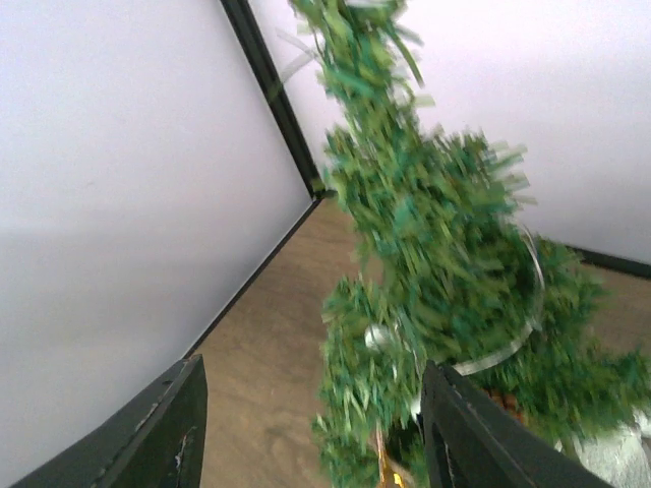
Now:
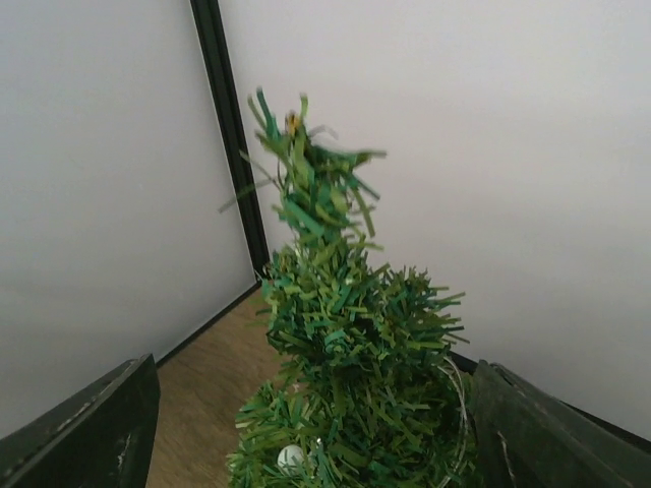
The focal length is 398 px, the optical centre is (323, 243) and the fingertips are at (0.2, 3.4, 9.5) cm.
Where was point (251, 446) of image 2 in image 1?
[340, 336]
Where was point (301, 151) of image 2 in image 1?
[335, 9]
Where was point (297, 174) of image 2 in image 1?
[335, 37]
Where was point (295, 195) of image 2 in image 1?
[337, 64]
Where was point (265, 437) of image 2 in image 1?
[351, 327]
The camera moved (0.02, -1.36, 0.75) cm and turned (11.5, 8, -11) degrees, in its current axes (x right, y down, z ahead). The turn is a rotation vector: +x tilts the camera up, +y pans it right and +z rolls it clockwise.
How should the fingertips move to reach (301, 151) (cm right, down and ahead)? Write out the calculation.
In image 1: (335, 9)
Lens distortion: small
Corrected for the turn = (335, 9) rotated by (-11.5, -8, 11) degrees = (314, 107)
Shift in y = 107 - 151 = -44 px
Pixels from centre = 107 - 243 = -136 px
Depth = (focal length * move down - pixels from centre * move ahead) / shift = (398 * (-1.36) - (-136) * 0.75) / (-44) = (-541.28 - (-102)) / (-44) = -439.28 / (-44) = 10.0 cm
Right of the camera = (x - centre x) * depth / focal length = (301 - 323) * 10.0 / 398 = -0.6 cm
Down from the camera = (y - centre y) * depth / focal length = (151 - 243) * 10.0 / 398 = -2.3 cm
From the fingertips = (right, down, depth) - fingertips = (-0.6, -2.3, 10.0) - (0.2, 3.4, 9.5) = (-0.8, -5.7, 0.5) cm
Is that point where the fingertips would close? no
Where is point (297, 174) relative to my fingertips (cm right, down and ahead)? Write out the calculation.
In image 1: (335, 37)
Lens distortion: small
Corrected for the turn = (335, 37) rotated by (-11.5, -8, 11) degrees = (310, 130)
Shift in y = 130 - 174 = -44 px
Pixels from centre = 130 - 243 = -113 px
Depth = (focal length * move down - pixels from centre * move ahead) / shift = (398 * (-1.36) - (-113) * 0.75) / (-44) = (-541.28 - (-84.75)) / (-44) = -456.53 / (-44) = 10.4 cm
Right of the camera = (x - centre x) * depth / focal length = (297 - 323) * 10.4 / 398 = -0.7 cm
Down from the camera = (y - centre y) * depth / focal length = (174 - 243) * 10.4 / 398 = -1.8 cm
From the fingertips = (right, down, depth) - fingertips = (-0.7, -1.8, 10.4) - (0.2, 3.4, 9.5) = (-0.9, -5.2, 0.9) cm
Is that point where the fingertips would close? no
